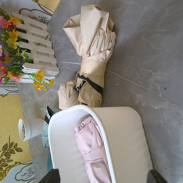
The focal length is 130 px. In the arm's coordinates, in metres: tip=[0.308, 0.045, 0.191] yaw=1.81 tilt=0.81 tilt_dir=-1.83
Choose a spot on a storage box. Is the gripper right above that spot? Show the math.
Storage box: pixel (127, 138)
Going straight down, the gripper lands at: (170, 126)
Error right in the image ≈ -0.040 m
Error up in the image ≈ -0.010 m
Image right, in the arm's axes = (cos(yaw), sin(yaw)) = (cos(1.81), sin(1.81)) = (-0.237, 0.972)
Image up, in the arm's axes = (-sin(yaw), cos(yaw)) = (-0.972, -0.237)
Move = error right * image right + error up * image up = -0.040 * (-0.237, 0.972) + (-0.010) * (-0.972, -0.237) = (0.019, -0.037) m
Goal = tip + move = (0.308, 0.045) + (0.019, -0.037) = (0.327, 0.008) m
Distance to move = sqrt(0.019^2 + (-0.037)^2) = 0.042 m
Lined up (within 0.02 m)? 0.042 >= 0.02, so no
